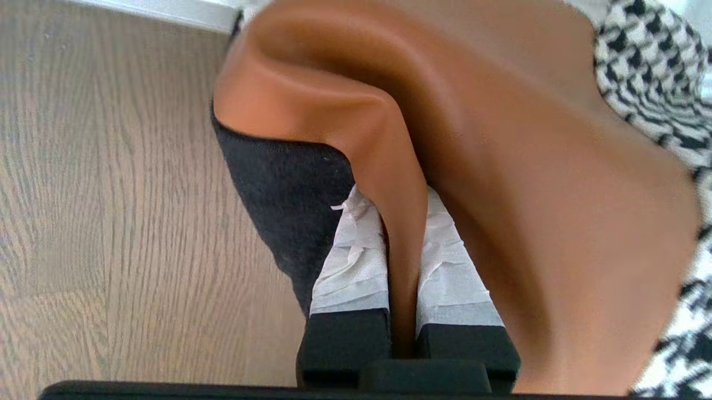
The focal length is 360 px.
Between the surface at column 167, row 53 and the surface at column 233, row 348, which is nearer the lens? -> The surface at column 167, row 53.
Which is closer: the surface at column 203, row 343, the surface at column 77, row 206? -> The surface at column 77, row 206.
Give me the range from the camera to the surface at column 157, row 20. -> 27.5 cm.
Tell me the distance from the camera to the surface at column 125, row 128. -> 29.0 cm.
